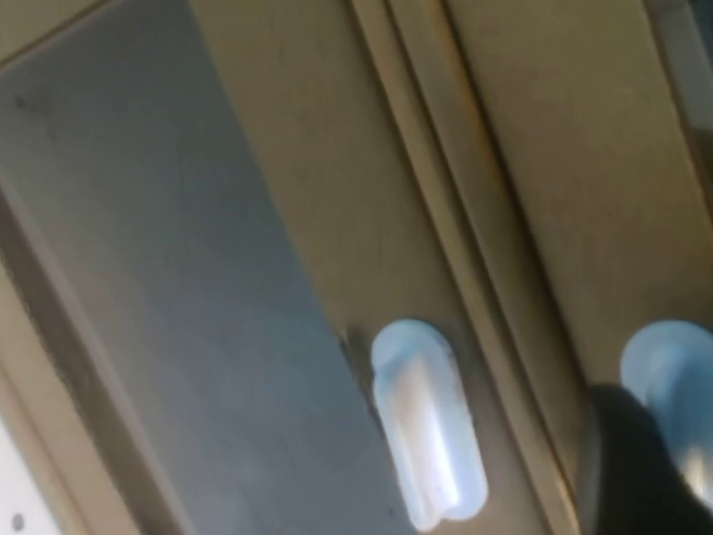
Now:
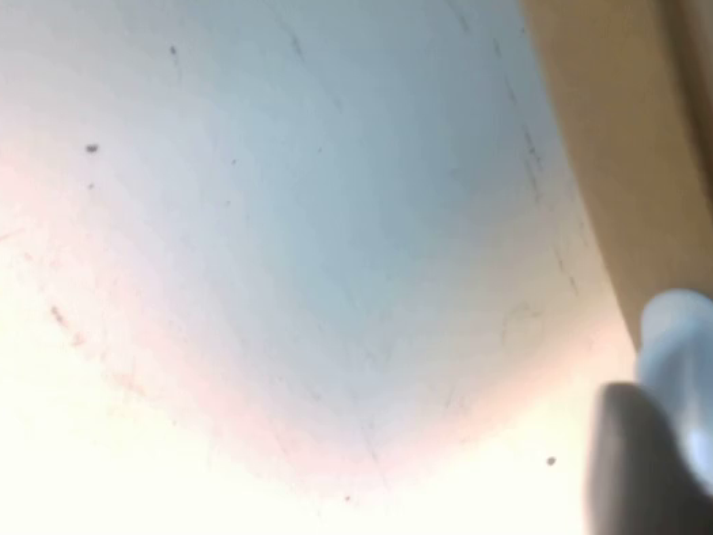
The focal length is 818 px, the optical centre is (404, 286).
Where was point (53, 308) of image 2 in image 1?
out of view
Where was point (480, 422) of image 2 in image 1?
out of view
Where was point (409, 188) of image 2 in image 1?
out of view
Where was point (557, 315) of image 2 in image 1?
out of view
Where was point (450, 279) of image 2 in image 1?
out of view
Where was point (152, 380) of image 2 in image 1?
out of view
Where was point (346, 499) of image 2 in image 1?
out of view
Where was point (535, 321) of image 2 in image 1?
out of view
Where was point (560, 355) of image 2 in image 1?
out of view
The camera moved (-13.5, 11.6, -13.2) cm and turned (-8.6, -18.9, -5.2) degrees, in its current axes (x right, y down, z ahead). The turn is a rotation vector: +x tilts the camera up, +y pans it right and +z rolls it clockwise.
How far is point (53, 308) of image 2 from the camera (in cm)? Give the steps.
Match in image 1: out of view, so can't triangulate
Depth by eye ≈ 21.4 cm
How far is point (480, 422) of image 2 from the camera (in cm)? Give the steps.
Match in image 1: out of view, so can't triangulate
Depth by eye ≈ 30.0 cm
